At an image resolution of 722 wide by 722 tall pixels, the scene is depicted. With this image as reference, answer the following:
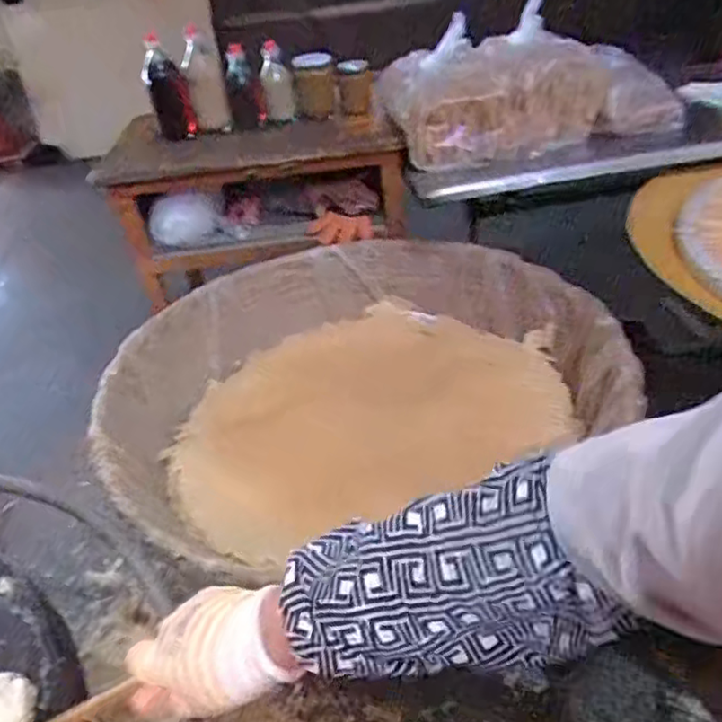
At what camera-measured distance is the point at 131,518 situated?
72.9 cm

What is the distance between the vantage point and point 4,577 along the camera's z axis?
56.6cm

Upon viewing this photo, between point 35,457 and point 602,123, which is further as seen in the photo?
point 35,457

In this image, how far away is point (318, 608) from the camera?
40.6cm

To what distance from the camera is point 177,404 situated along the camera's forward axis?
1.113m

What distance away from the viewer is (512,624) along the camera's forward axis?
0.394 metres

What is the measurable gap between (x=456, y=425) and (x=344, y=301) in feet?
1.201

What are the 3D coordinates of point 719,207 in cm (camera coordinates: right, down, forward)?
(50.6, -21.6, 87.8)

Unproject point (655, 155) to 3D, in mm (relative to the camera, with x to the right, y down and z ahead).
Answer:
(464, -323, 979)

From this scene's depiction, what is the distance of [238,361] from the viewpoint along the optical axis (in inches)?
46.90

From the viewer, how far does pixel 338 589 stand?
411mm

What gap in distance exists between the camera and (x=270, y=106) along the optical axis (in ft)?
4.465

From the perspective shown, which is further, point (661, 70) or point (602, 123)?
point (661, 70)

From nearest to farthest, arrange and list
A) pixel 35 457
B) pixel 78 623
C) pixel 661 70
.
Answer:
pixel 78 623 → pixel 661 70 → pixel 35 457

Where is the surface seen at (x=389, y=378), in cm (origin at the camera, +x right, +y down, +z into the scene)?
(5.3, 3.3, 115.8)

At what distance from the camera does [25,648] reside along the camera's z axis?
508mm

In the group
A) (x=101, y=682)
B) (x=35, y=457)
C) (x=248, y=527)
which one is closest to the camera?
(x=248, y=527)

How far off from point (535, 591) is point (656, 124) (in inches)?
36.57

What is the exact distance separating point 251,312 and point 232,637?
0.868 m

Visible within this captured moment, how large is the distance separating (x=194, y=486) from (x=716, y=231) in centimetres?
80.5

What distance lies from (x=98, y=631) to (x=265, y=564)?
1.816 feet

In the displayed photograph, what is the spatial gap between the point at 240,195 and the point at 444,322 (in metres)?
0.517
